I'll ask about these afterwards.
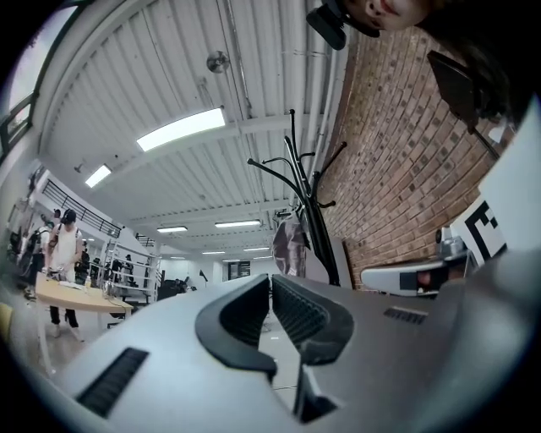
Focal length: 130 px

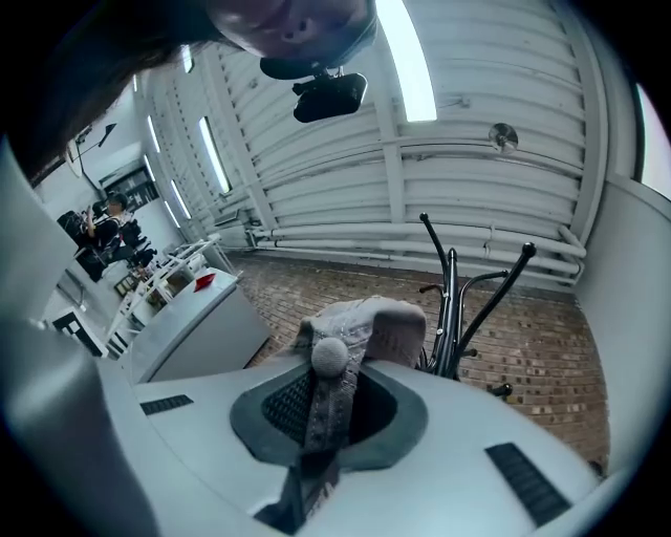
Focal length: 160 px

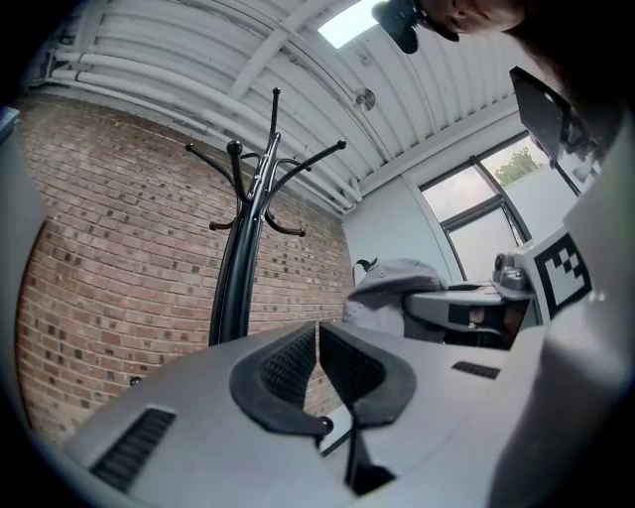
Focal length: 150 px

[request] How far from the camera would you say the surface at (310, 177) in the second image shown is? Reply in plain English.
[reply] Somewhere near 5.4 feet.
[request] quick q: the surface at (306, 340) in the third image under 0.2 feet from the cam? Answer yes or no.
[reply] no
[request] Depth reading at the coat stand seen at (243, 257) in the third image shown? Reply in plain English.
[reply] Depth: 0.7 feet.
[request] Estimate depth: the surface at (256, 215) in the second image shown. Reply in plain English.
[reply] Looks like 7.6 feet.
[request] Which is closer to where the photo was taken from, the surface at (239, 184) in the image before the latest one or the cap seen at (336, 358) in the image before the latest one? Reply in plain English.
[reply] It's the cap seen at (336, 358) in the image before the latest one.
